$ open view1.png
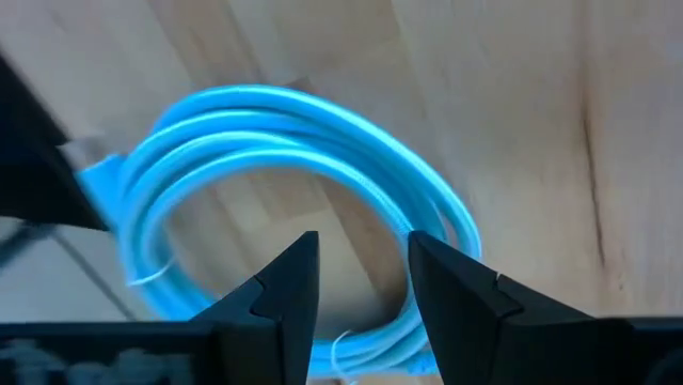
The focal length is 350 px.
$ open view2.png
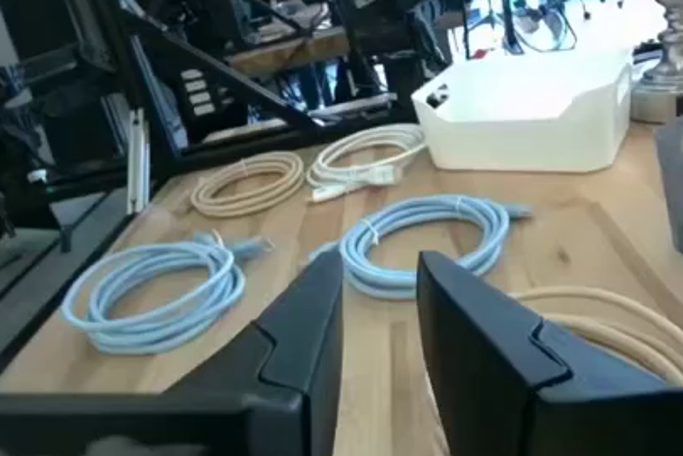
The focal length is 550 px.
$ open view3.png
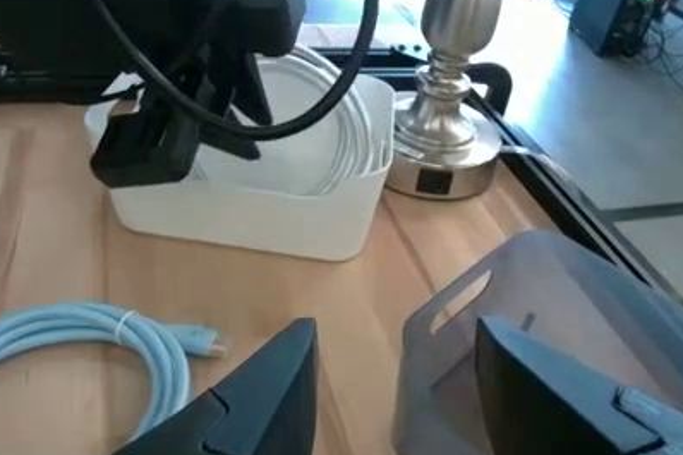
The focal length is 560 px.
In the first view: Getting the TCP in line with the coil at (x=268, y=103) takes 3.4 centimeters to the left and 4.2 centimeters up.
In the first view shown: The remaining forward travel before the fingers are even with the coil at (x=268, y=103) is 2.2 centimeters.
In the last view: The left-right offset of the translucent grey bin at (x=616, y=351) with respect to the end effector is 14.0 centimeters to the right.
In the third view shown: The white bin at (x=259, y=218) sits 27.3 centimeters from the gripper's fingertips.
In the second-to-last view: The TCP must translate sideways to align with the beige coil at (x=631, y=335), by 15.3 centimeters to the right.
